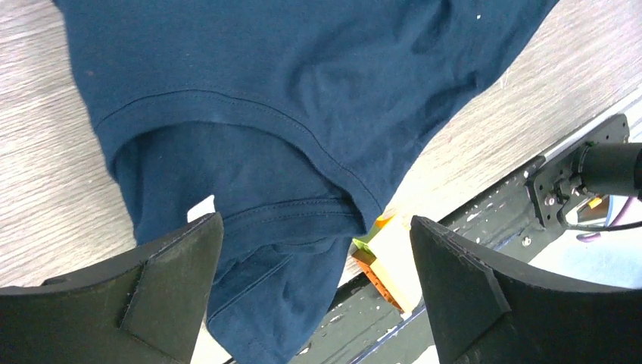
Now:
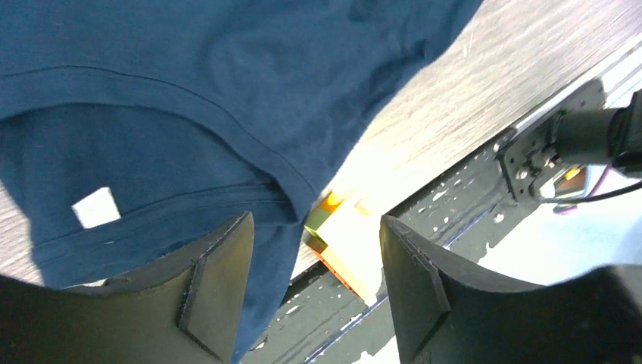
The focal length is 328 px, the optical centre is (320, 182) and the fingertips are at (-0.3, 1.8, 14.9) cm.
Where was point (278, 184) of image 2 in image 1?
[351, 199]
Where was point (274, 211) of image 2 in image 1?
[344, 223]
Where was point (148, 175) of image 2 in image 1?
[243, 186]
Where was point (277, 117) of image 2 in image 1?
[348, 138]
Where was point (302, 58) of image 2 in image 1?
[371, 86]
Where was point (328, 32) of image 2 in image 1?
[394, 63]
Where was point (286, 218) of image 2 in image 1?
[356, 230]
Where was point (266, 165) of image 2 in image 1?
[340, 181]
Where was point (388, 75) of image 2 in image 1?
[442, 102]
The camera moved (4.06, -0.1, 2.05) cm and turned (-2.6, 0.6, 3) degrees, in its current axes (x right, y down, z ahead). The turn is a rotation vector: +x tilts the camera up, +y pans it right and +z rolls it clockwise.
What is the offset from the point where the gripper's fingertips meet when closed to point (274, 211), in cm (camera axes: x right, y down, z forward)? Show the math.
Match in image 1: (344, 223)
Lens distortion: small
Corrected for the turn = (344, 223) rotated by (2.6, -0.6, -3) degrees = (342, 207)
Shift in x = 342 - 274 = 68 px
Pixels from centre = 342 - 320 = 22 px
Depth = (focal length * move right - pixels from centre * move ahead) / shift = (328 * 4.06 - 22 * 2.05) / 68 = (1331.68 - 45.1) / 68 = 1286.58 / 68 = 18.9 cm
Right of the camera = (x - centre x) * depth / focal length = (274 - 320) * 18.9 / 328 = -2.7 cm
Down from the camera = (y - centre y) * depth / focal length = (211 - 182) * 18.9 / 328 = 1.7 cm
From the fingertips = (right, down, depth) - fingertips = (-2.7, 1.7, 18.9) - (-0.3, 1.8, 14.9) = (-2.4, -0.1, 4.0) cm
Between the fingers? no
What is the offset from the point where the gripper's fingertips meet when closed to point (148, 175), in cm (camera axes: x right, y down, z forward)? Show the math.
Match in image 1: (243, 186)
Lens distortion: small
Corrected for the turn = (243, 186) rotated by (2.6, -0.6, -3) degrees = (239, 175)
Shift in x = 239 - 148 = 91 px
Pixels from centre = 239 - 320 = -81 px
Depth = (focal length * move right - pixels from centre * move ahead) / shift = (328 * 4.06 - (-81) * 2.05) / 91 = (1331.68 - (-166.05)) / 91 = 1497.73 / 91 = 16.5 cm
Right of the camera: about -8.8 cm
Down from the camera: about -0.4 cm
From the fingertips = (right, down, depth) - fingertips = (-8.8, -0.4, 16.5) - (-0.3, 1.8, 14.9) = (-8.5, -2.2, 1.6) cm
Between the fingers? no
